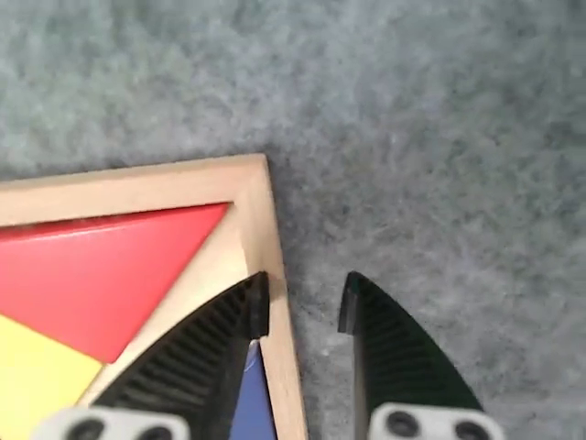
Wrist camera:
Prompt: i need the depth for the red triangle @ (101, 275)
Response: 122 millimeters

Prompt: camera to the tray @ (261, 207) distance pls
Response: 113 millimeters

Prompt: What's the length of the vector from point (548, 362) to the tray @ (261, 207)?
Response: 112 millimeters

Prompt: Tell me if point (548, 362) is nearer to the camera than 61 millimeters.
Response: no

